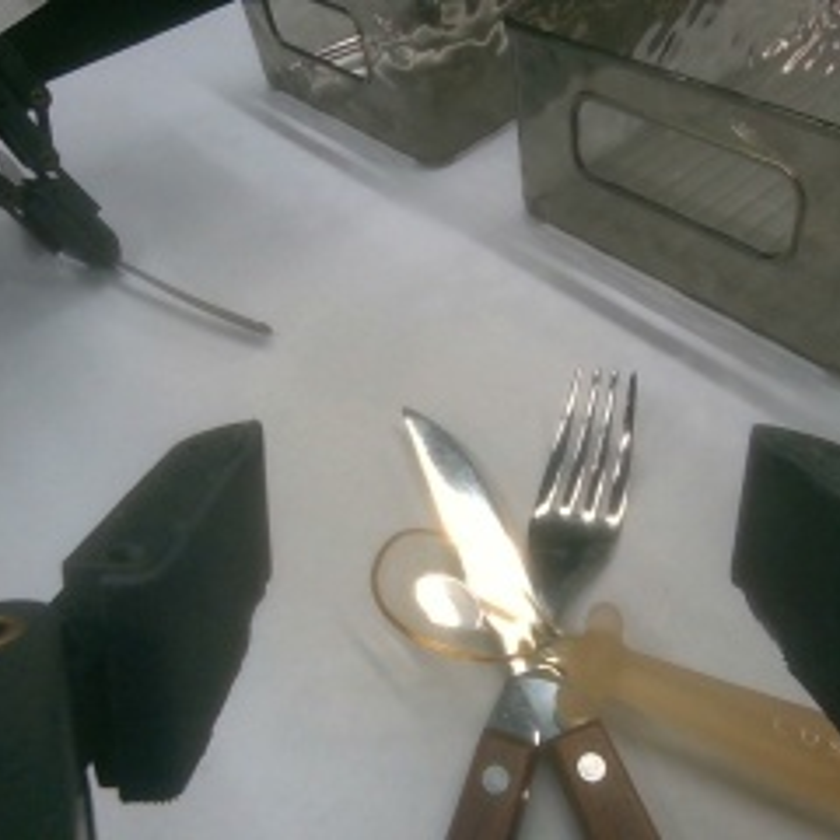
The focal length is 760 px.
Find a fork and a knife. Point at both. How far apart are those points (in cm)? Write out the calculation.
Fork: pixel (575, 519), depth: about 21.0 cm
Knife: pixel (530, 733), depth: about 17.0 cm
Gap in the image plane: about 4.6 cm
Depth gap = 21.0 - 17.0 = 4.0 cm
Straight-line distance = sqrt(gap in the image plane^2 + depth gap^2) = sqrt(4.6^2 + 4.0^2) = 6.1 cm
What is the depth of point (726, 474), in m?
0.214
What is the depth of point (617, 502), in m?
0.211
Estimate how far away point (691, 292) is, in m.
0.257
